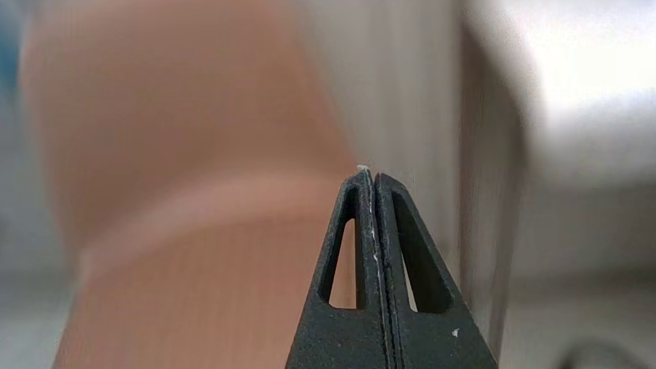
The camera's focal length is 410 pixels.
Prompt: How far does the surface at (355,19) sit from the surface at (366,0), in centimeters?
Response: Somewhere around 3.3 cm.

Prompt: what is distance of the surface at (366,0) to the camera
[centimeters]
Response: Around 61.5 cm.

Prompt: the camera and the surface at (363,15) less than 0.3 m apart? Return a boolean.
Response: False

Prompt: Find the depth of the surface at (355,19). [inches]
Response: The depth is 25.0 in.

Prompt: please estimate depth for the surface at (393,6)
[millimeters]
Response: The surface at (393,6) sits about 621 mm away.

